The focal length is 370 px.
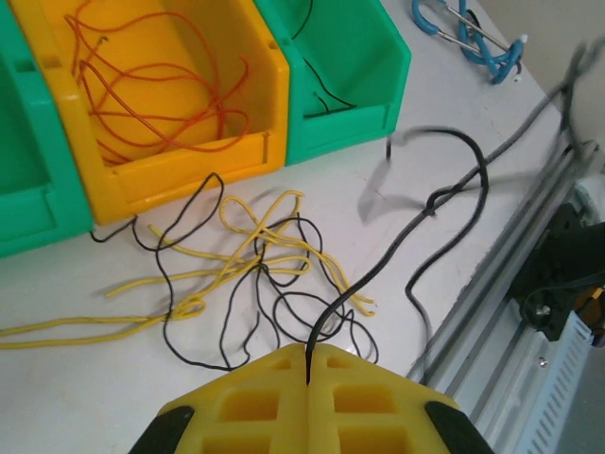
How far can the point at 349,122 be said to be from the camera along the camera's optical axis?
278mm

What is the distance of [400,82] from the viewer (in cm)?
29.2

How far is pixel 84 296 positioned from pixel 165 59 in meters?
0.173

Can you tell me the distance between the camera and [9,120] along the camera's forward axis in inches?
8.14

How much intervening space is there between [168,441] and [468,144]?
44.3 cm

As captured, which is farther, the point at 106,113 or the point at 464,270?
the point at 464,270

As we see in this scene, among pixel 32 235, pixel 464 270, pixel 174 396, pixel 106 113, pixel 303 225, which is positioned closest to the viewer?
pixel 32 235

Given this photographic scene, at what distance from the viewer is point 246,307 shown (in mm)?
239

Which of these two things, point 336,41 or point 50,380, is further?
point 336,41

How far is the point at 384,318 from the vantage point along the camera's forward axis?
0.943ft

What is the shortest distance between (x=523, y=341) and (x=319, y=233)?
0.778 ft

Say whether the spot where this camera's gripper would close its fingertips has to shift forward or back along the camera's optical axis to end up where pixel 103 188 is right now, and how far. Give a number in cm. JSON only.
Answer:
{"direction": "forward", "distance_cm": 8.4}

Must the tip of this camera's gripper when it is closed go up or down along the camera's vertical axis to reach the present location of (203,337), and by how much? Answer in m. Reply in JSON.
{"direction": "down", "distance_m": 0.031}

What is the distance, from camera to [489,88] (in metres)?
0.492

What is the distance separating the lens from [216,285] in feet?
0.761

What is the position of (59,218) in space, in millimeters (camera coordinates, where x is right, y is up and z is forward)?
(-113, 4, 171)

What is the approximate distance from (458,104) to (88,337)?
0.438 meters

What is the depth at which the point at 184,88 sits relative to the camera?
0.265m

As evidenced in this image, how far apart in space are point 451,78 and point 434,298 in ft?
0.939

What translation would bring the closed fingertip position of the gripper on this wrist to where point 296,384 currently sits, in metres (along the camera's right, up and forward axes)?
(-0.003, 0.005, -0.023)

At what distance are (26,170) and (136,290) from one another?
0.089m

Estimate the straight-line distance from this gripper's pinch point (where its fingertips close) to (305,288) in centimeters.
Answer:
17.0

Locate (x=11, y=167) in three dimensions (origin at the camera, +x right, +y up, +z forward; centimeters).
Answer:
(-15.9, 3.2, 20.0)

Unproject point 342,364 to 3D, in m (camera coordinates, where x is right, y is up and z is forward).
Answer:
(0.009, -0.030, 0.080)

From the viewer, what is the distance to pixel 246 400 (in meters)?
0.072

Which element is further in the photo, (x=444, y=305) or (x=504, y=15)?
(x=504, y=15)

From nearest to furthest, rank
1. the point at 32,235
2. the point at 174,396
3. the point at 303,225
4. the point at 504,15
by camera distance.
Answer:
the point at 32,235
the point at 174,396
the point at 303,225
the point at 504,15
